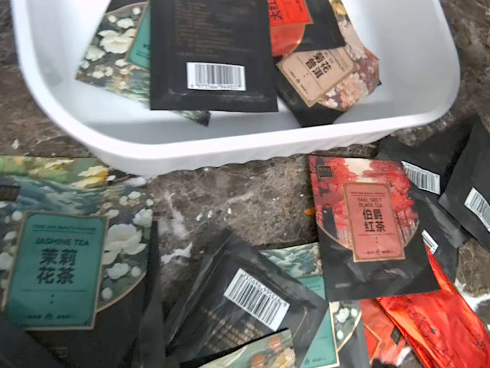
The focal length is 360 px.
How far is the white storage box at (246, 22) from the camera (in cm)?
20.2
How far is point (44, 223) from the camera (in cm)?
16.8
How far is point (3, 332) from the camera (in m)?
0.149
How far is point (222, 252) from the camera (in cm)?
19.9
